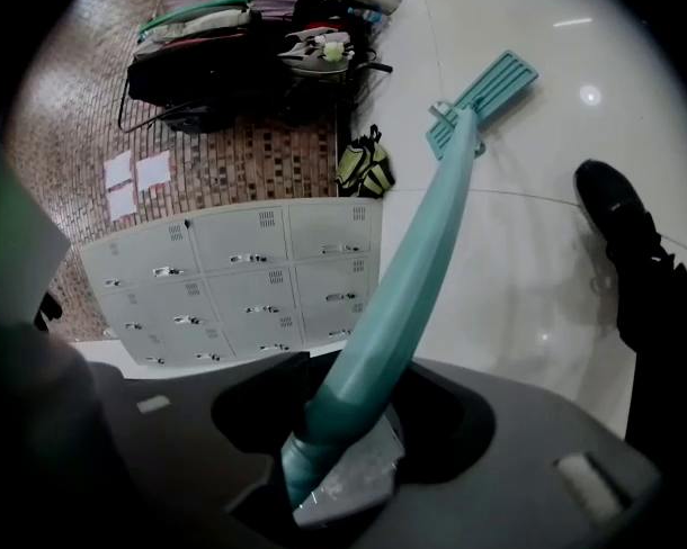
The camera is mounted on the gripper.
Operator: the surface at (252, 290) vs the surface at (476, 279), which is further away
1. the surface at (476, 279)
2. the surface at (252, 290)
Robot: 2
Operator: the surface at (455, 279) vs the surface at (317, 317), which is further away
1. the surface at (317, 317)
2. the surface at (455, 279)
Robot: 1
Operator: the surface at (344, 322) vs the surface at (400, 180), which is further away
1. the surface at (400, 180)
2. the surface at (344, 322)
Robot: 2
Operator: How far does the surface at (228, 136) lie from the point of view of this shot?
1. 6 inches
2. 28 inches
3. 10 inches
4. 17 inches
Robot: 2
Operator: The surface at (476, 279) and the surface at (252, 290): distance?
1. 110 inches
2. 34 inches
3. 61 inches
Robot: 2
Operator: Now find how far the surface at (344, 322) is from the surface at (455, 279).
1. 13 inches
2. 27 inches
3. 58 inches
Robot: 2
